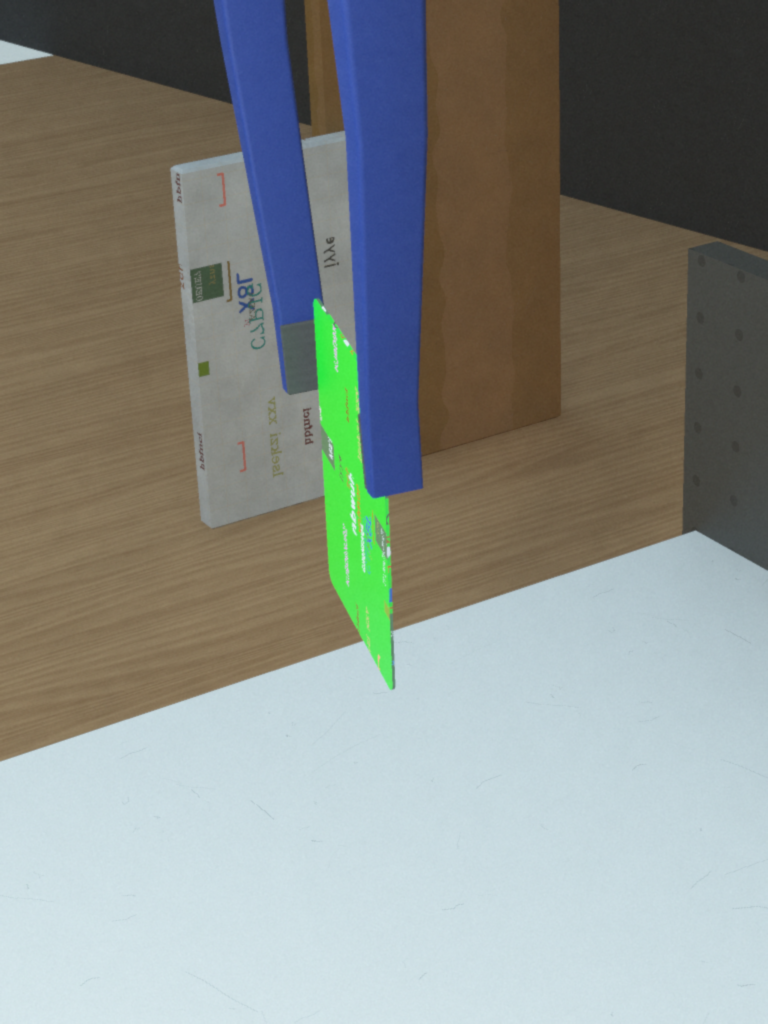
distance from pixel x=673, y=385 to the card at x=351, y=502 is roughly 268.5 cm
The card at x=351, y=502 has a depth from the camera of 53.3 cm.
The distance between the camera and pixel x=287, y=338 comes out to 54.5 cm.
Of pixel x=673, y=385 and pixel x=232, y=361, the one nearer the lens is pixel x=232, y=361.
From the viewpoint of this photo, pixel x=367, y=593 is 53.6 cm away.
